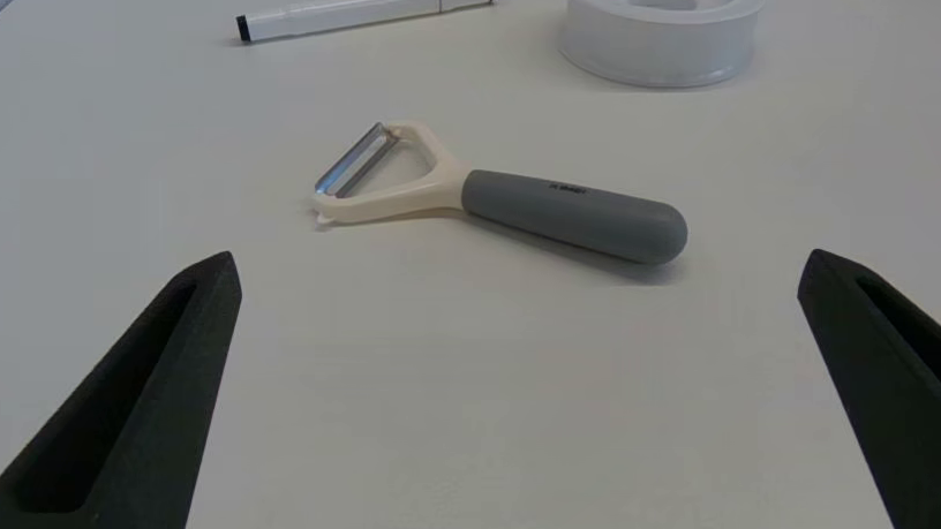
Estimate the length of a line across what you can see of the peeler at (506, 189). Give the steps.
Real size ≈ 14.2 cm
Edges: (332, 166), (678, 212)
Size in pixels = √((678 - 332)² + (212 - 166)²) = 349 px
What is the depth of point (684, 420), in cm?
22.1
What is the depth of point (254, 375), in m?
0.239
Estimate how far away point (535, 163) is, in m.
0.327
